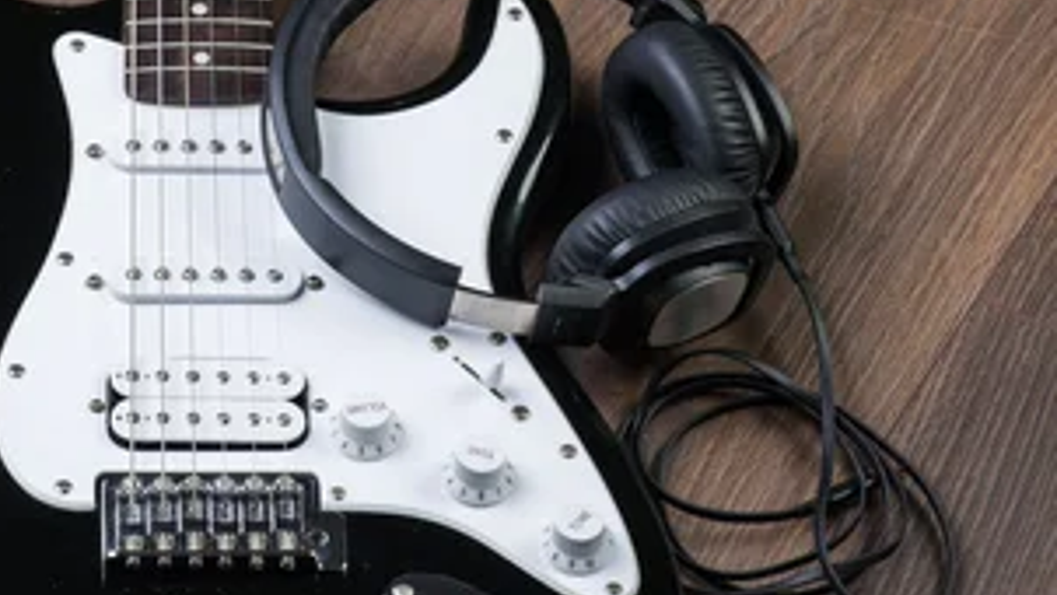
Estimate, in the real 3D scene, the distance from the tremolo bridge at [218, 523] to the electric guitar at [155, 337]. Estimated: 0.09 m.
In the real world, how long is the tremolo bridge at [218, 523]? It's 0.09 m long.
